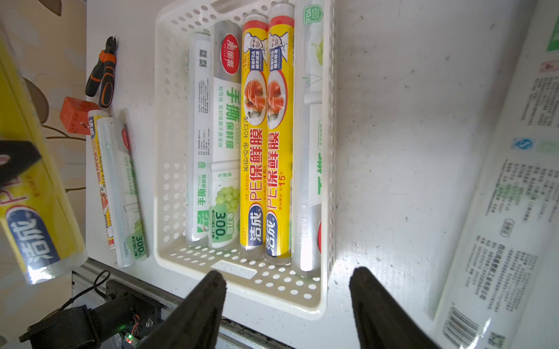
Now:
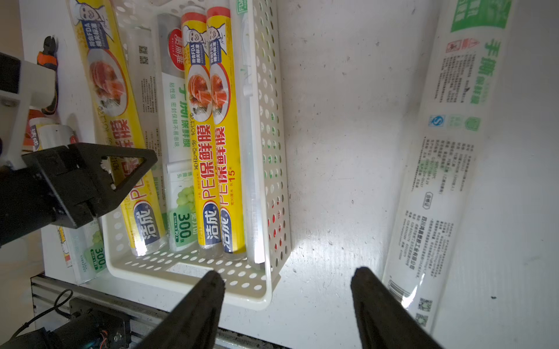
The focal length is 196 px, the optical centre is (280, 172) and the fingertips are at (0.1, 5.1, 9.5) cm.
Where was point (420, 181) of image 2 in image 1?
[498, 206]
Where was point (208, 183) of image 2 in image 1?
[256, 185]
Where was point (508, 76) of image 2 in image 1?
out of view
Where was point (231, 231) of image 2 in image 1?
[277, 235]
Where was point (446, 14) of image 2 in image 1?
[539, 32]
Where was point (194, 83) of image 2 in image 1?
[251, 88]
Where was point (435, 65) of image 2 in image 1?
[521, 84]
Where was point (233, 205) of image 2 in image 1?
[281, 210]
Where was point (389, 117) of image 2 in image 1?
[455, 135]
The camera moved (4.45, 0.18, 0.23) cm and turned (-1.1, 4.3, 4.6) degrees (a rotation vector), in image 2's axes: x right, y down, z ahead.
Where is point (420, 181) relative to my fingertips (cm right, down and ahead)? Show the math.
In image 1: (498, 206)
Lens distortion: small
With the camera's turn undone = (498, 206) rotated by (1.1, -4.3, -4.6) degrees = (469, 184)
Shift in x = 469 - 420 = 49 px
Pixels from centre = 469 - 280 = 189 px
Depth = (focal length * move right - pixels from centre * move ahead) / shift = (196 * 4.45 - 189 * 0.23) / 49 = (872.2 - 43.47) / 49 = 828.73 / 49 = 16.9 cm
Right of the camera = (x - centre x) * depth / focal length = (420 - 280) * 16.9 / 196 = 12.1 cm
Down from the camera = (y - centre y) * depth / focal length = (181 - 172) * 16.9 / 196 = 0.8 cm
From the fingertips = (right, down, depth) - fingertips = (12.1, 0.8, 16.9) - (0.1, 5.1, 9.5) = (12.0, -4.3, 7.4) cm
Between the fingers? no
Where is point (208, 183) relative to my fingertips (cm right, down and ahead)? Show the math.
In image 1: (256, 185)
Lens distortion: small
With the camera's turn undone = (256, 185) rotated by (1.1, -4.3, -4.6) degrees = (242, 184)
Shift in x = 242 - 208 = 34 px
Pixels from centre = 242 - 280 = -38 px
Depth = (focal length * move right - pixels from centre * move ahead) / shift = (196 * 4.45 - (-38) * 0.23) / 34 = (872.2 - (-8.74)) / 34 = 880.94 / 34 = 25.9 cm
Right of the camera: about -9.6 cm
Down from the camera: about 1.3 cm
From the fingertips = (right, down, depth) - fingertips = (-9.6, 1.3, 25.9) - (0.1, 5.1, 9.5) = (-9.7, -3.8, 16.4) cm
Between the fingers? no
